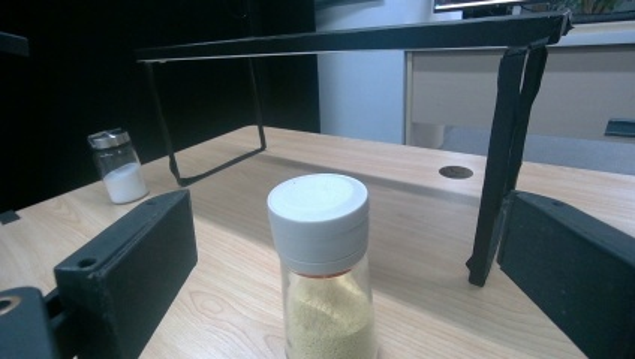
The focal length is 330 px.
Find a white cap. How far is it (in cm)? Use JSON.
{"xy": [318, 202], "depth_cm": 20.7}
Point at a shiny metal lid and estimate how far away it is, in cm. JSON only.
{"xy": [108, 138], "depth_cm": 58.3}
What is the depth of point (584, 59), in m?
1.250
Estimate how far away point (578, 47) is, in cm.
124.9
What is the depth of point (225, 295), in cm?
36.4
